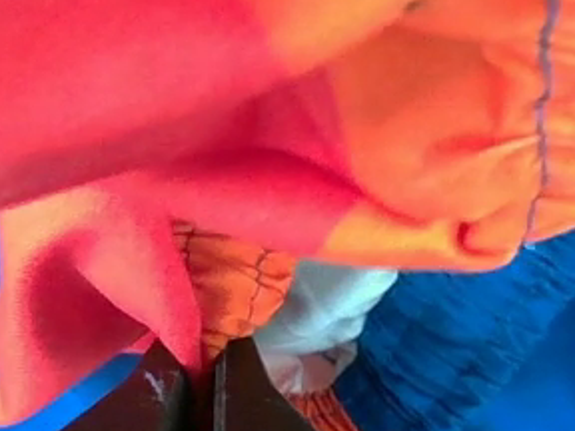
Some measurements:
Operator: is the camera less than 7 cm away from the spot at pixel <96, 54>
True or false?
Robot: false
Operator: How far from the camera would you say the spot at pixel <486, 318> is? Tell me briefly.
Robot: Close to 15.6 cm.
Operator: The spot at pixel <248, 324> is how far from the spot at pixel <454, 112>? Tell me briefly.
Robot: Somewhere around 4.9 cm.
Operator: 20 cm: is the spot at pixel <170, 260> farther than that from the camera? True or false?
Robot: false
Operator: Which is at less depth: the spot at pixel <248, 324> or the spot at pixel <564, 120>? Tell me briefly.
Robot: That would be the spot at pixel <564, 120>.
